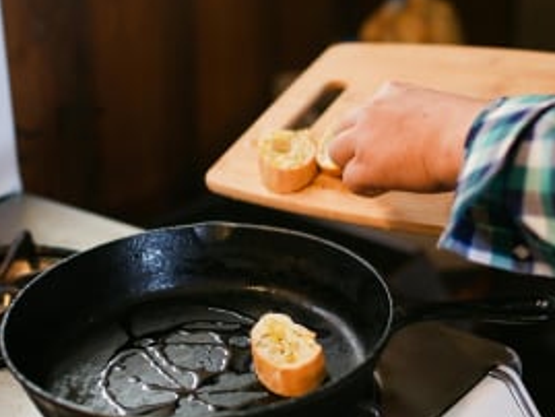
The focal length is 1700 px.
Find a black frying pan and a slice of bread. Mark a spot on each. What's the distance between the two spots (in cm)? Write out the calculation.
Black frying pan: pixel (190, 343), depth ≈ 118.1 cm
Slice of bread: pixel (285, 356), depth ≈ 111.3 cm
Offset in the image plane ≈ 6.9 cm
Depth offset = 118.1 - 111.3 = 6.8 cm
Straight-line distance = √(offset in the image plane² + depth offset²) = √(6.9² + 6.8²) = 9.7 cm
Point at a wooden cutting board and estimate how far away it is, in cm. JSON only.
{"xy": [364, 81], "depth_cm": 144.3}
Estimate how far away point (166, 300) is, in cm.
122.5
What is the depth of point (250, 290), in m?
1.234
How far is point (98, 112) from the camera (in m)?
1.663
